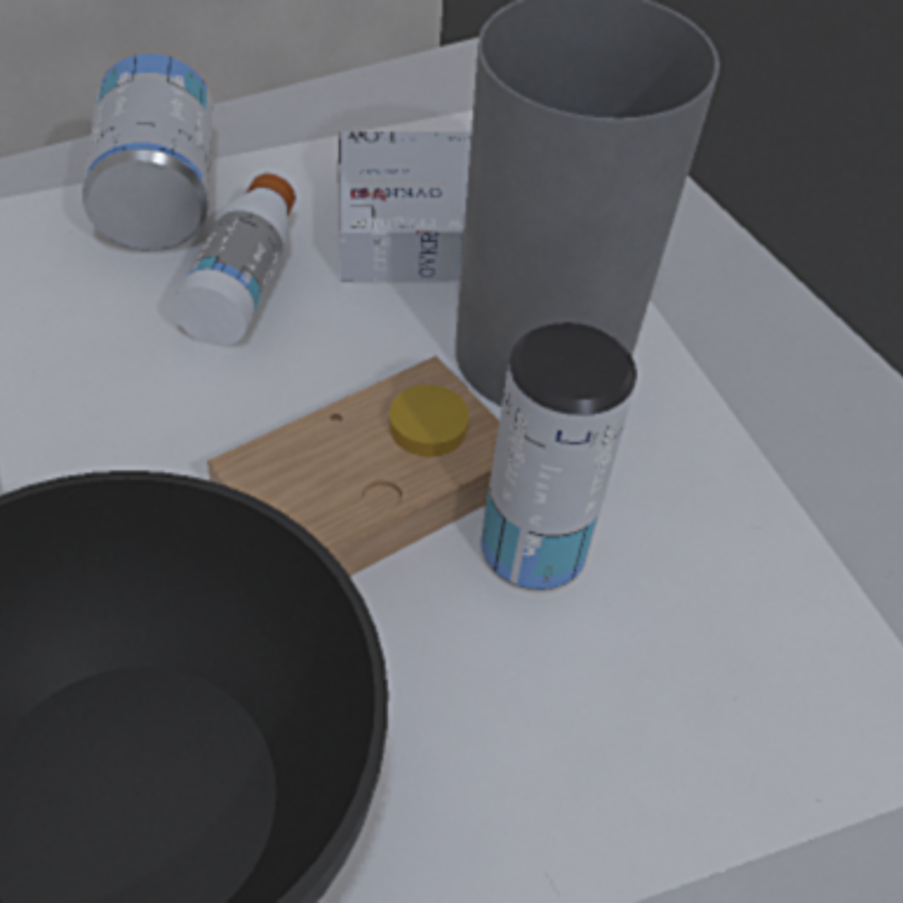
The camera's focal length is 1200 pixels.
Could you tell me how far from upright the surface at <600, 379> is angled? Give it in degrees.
90

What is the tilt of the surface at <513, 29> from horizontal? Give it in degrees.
89

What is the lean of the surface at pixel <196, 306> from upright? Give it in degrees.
0

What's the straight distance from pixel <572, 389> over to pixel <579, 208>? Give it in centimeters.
10.4

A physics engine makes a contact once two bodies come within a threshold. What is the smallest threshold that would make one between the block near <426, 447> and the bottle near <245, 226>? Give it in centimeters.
8.1

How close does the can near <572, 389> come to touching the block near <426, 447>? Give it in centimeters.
0.9

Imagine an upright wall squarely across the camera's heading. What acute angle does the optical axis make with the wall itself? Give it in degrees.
41

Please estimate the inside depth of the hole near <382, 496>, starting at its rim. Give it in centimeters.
0.4

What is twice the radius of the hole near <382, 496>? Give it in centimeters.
2.0

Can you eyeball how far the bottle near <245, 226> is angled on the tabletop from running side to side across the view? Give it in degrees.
78

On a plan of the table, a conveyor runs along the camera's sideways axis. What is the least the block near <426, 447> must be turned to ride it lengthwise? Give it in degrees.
36

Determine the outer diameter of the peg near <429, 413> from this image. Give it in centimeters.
4.0

